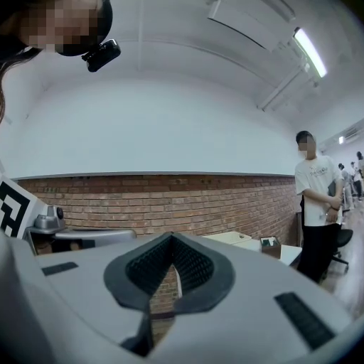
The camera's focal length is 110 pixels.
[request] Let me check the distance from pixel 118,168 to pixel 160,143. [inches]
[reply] Estimated: 15.2 inches.
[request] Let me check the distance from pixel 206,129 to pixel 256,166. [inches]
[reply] Estimated: 28.0 inches.
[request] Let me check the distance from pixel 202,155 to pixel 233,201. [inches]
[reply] Estimated: 22.6 inches.
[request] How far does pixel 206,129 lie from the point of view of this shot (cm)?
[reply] Looks like 102.4 centimeters.
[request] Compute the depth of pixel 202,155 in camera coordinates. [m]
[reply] Its depth is about 0.927 meters.
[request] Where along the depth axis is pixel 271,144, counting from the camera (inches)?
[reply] Its depth is about 52.9 inches.
